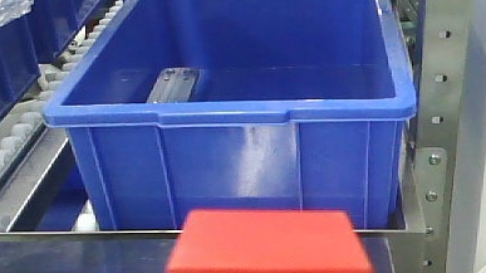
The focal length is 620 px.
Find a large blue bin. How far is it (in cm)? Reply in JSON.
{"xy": [298, 108], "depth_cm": 55.9}
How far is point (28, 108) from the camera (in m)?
0.990
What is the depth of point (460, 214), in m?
0.922
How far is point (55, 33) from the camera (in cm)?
107.7
